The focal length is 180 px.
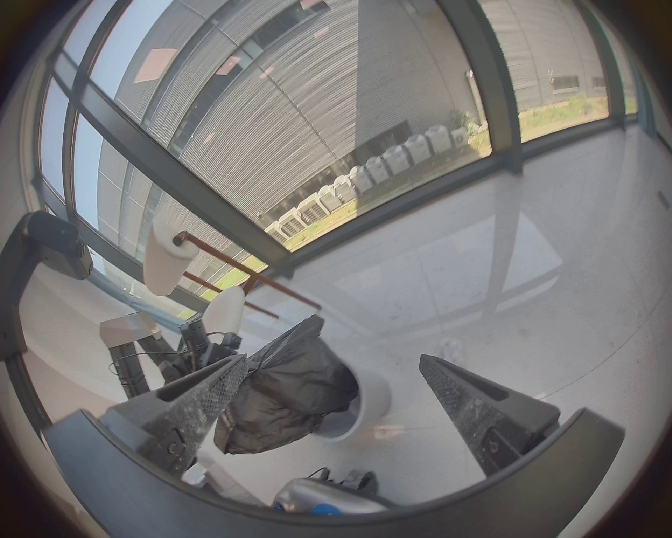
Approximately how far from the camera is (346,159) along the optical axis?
0.788m

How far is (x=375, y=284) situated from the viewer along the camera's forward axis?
802 millimetres

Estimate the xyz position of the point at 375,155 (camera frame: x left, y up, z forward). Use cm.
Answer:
(-19.5, 54.3, 76.9)

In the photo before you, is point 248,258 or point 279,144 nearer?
point 279,144

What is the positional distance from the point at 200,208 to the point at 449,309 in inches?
47.22

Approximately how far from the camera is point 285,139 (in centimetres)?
70.4

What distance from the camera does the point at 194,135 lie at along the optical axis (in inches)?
24.82

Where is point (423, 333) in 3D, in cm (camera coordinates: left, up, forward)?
(-30.8, -22.1, 57.2)

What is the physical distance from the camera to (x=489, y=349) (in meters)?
0.416

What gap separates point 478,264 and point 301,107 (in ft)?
3.082

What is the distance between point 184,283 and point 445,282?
2.387 meters

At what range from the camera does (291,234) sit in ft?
3.777

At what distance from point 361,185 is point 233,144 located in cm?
66.8

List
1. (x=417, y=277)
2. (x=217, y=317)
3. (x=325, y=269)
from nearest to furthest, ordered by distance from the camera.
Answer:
(x=217, y=317) → (x=417, y=277) → (x=325, y=269)

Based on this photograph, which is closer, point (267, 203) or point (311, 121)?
point (311, 121)

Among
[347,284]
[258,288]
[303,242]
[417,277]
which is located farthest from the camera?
[258,288]

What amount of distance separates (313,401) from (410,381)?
0.358m

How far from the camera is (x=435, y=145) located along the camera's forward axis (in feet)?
2.291

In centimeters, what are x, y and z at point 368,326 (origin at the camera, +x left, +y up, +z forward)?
(-13.7, -23.0, 71.6)

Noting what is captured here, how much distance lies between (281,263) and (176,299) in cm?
159.1

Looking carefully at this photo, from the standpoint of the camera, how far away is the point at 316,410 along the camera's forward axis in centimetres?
33.1

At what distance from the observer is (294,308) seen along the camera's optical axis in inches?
40.92
